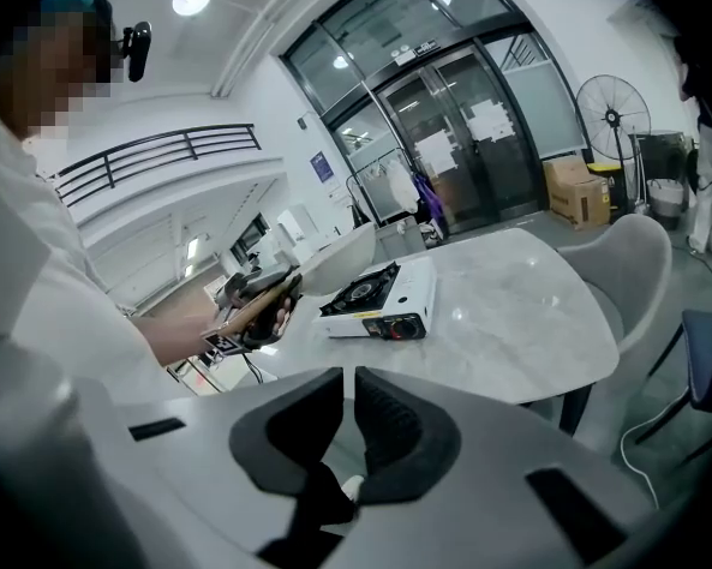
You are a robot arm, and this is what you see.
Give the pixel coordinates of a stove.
(x=382, y=301)

